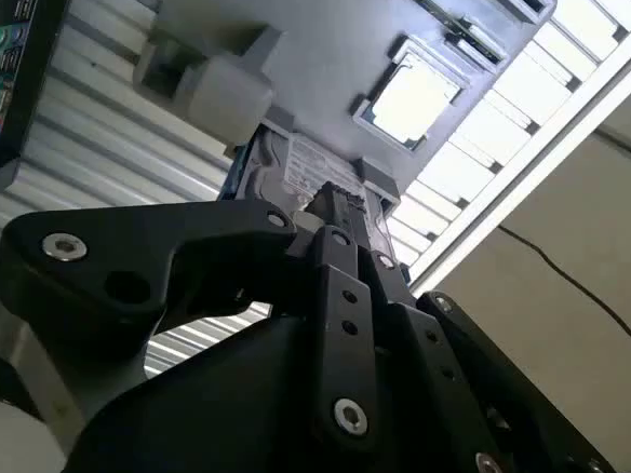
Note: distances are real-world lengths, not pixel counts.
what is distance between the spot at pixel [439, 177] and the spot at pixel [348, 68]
117 millimeters
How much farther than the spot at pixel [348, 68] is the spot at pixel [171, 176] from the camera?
53 millimeters
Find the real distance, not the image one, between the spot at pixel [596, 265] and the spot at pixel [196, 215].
1593 millimeters
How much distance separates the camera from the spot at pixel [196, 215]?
94 millimeters
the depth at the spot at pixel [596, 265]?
1369 millimeters
